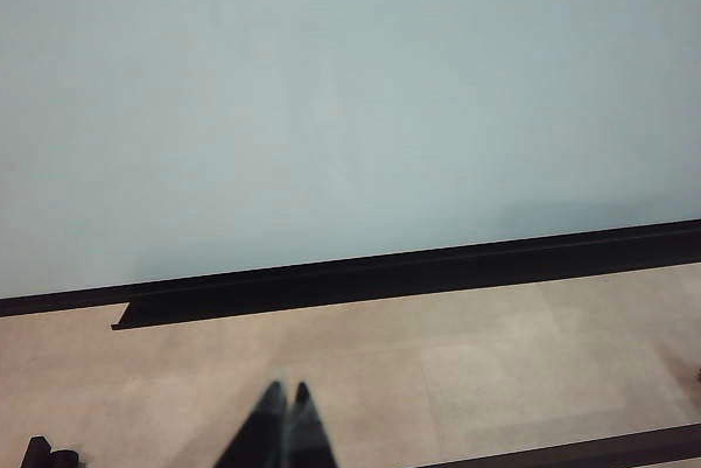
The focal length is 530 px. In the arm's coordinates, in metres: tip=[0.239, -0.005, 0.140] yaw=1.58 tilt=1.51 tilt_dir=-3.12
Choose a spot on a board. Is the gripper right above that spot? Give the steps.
Board: pixel (305, 85)
Going straight down, the gripper lands: below the image
Error right in the image ≈ -0.020 m
Error up in the image ≈ 0.256 m
Image right, in the arm's axes = (cos(yaw), sin(yaw)) = (cos(1.58), sin(1.58)) = (-0.009, 1.000)
Image up, in the arm's axes = (-sin(yaw), cos(yaw)) = (-1.000, -0.009)
Move = error right × image right + error up × image up = -0.020 × (-0.009, 1.000) + 0.256 × (-1.000, -0.009) = (-0.256, -0.022) m
Target = tip + move = (0.239, -0.005) + (-0.256, -0.022) = (-0.017, -0.027) m
Length of the move = √((-0.256)² + (-0.022)²) = 0.257 m
Lined up (within 0.02 m)? 0.257 ≥ 0.02, so no
